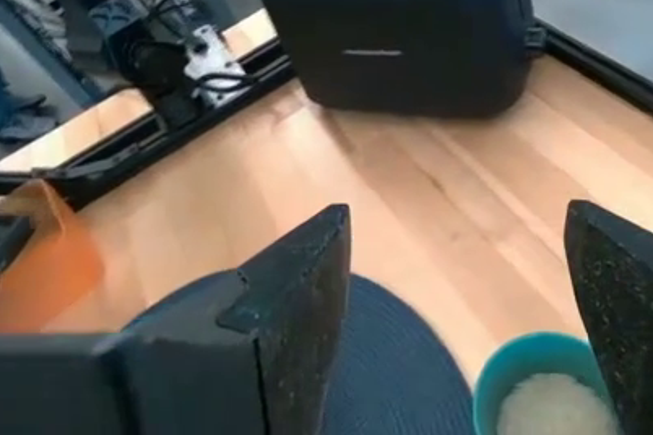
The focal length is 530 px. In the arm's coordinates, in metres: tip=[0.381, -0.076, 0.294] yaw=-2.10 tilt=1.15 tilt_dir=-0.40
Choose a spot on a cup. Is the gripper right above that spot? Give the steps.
Cup: at (544, 396)
Going straight down, the gripper lands: below the image
Error right in the image ≈ 0.001 m
Error up in the image ≈ 0.047 m
Image right, in the arm's axes = (cos(yaw), sin(yaw)) = (cos(-2.10), sin(-2.10)) = (-0.505, -0.863)
Image up, in the arm's axes = (-sin(yaw), cos(yaw)) = (0.863, -0.505)
Move = error right × image right + error up × image up = 0.001 × (-0.505, -0.863) + 0.047 × (0.863, -0.505) = (0.040, -0.025) m
Target = tip + move = (0.381, -0.076) + (0.040, -0.025) = (0.421, -0.101) m
Distance to move = √(0.040² + (-0.025)²) = 0.047 m
Lined up (within 0.02 m)? 0.047 ≥ 0.02, so no
